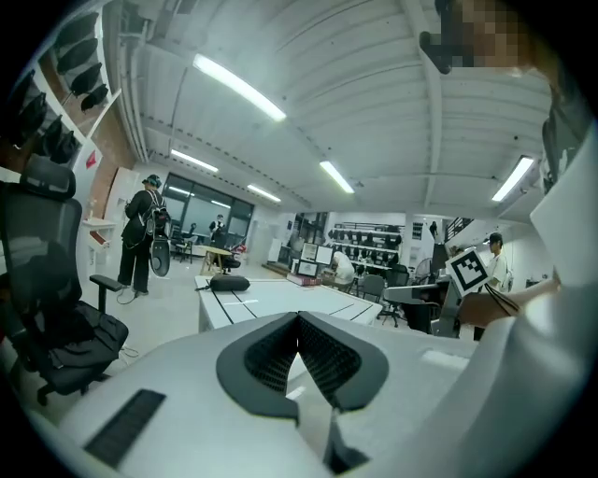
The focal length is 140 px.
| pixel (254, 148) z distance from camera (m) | 2.66 |
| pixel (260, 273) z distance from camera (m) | 4.55 |
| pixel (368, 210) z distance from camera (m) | 3.93 |
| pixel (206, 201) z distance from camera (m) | 4.05 |
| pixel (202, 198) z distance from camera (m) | 3.96 |
